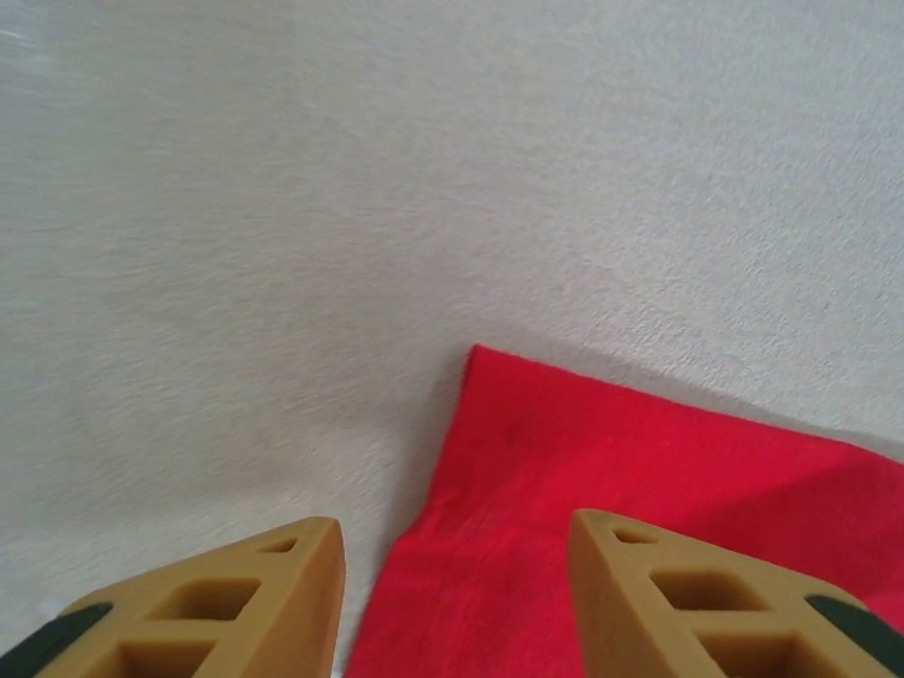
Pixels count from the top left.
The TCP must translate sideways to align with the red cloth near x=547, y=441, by 21 mm right.
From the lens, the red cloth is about 118 mm away.
